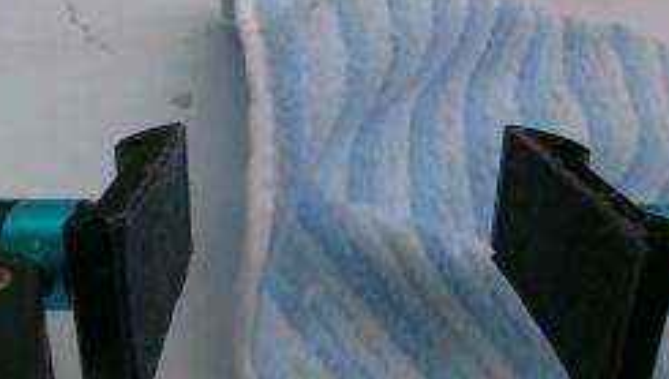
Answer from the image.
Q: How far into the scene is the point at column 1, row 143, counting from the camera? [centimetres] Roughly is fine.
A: I'd say 14 centimeters.
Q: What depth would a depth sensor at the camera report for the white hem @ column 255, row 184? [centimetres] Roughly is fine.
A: The white hem @ column 255, row 184 sits about 14 centimeters away.
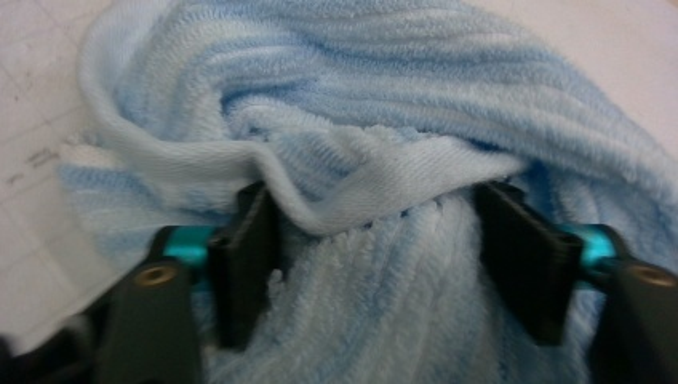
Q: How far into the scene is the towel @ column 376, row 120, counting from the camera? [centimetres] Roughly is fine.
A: I'd say 11 centimeters.
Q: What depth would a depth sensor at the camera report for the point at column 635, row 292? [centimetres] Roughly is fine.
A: The point at column 635, row 292 sits about 6 centimeters away.
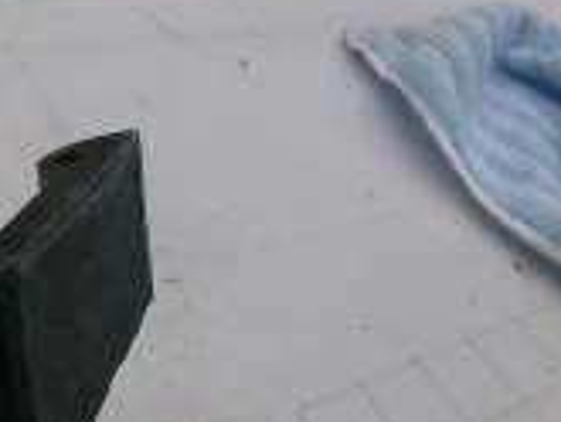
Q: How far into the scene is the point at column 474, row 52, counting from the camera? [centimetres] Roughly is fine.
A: I'd say 34 centimeters.
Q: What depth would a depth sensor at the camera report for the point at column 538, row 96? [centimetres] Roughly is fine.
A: The point at column 538, row 96 sits about 35 centimeters away.
